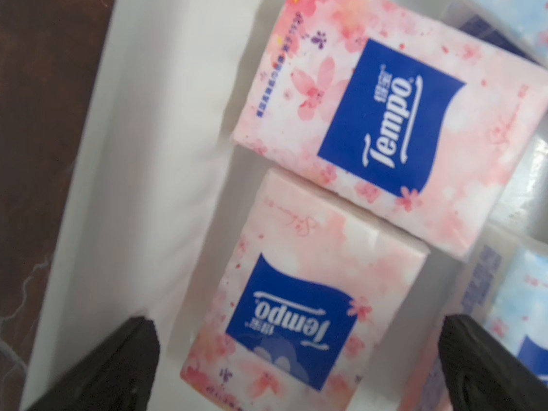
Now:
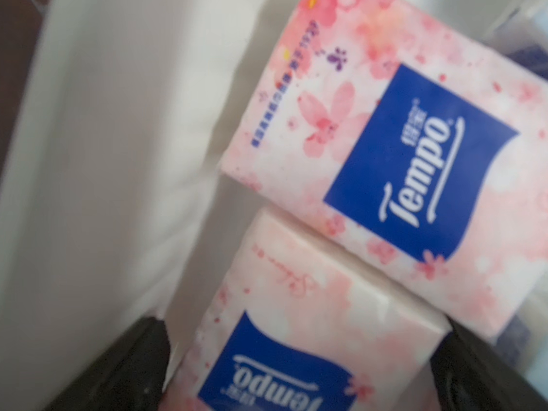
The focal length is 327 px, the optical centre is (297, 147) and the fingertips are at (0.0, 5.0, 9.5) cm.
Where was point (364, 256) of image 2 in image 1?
[354, 198]
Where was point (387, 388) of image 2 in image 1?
[382, 307]
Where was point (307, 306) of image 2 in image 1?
[311, 242]
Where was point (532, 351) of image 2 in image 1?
[502, 271]
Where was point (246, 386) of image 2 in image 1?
[266, 318]
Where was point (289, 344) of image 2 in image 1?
[299, 277]
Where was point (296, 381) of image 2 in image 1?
[306, 308]
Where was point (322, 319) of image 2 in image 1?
[324, 252]
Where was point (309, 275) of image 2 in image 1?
[311, 217]
